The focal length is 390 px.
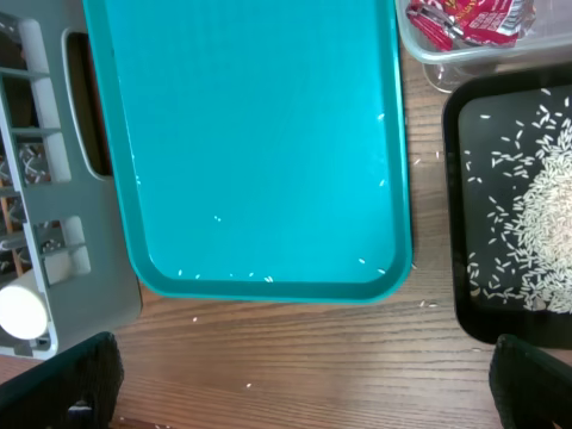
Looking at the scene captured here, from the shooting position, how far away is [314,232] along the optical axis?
350 millimetres

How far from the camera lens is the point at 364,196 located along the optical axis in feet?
1.067

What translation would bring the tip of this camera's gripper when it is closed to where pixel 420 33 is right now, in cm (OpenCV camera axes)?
(6.5, -12.7, 10.0)

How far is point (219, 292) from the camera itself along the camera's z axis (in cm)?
39.3

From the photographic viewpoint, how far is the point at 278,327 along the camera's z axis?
1.278 feet

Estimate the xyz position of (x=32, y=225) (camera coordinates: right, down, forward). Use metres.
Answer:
(-0.230, 0.010, 0.360)

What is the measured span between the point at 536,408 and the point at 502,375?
1.2cm

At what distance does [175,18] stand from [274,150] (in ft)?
0.523

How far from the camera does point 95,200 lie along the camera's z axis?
0.415 m

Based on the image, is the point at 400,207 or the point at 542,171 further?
the point at 400,207

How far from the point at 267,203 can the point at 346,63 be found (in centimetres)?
14.0

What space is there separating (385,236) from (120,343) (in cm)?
36.4

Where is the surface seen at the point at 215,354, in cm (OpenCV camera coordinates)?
(-7.8, 15.4, 43.1)

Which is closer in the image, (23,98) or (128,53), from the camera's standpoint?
(23,98)

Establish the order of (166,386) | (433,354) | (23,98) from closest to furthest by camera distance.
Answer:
(433,354) → (23,98) → (166,386)

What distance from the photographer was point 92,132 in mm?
418

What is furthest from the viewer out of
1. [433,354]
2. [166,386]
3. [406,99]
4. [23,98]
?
[166,386]

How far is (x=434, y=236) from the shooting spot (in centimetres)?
30.9

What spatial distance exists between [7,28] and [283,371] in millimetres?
413

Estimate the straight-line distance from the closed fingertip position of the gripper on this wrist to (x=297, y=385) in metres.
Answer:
0.330

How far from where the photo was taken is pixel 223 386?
434 millimetres

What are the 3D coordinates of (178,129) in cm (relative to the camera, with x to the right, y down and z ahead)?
(-10.7, -8.5, 39.1)

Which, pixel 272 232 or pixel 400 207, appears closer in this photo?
pixel 400 207

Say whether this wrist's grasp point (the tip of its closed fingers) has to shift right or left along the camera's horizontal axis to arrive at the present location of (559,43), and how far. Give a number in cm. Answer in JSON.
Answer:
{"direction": "right", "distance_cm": 12.3}

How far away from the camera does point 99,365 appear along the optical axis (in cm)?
8.8

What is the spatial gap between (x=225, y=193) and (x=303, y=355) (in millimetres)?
178

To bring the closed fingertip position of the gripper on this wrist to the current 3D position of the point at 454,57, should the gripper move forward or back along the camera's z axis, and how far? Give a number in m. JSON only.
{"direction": "forward", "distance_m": 0.095}
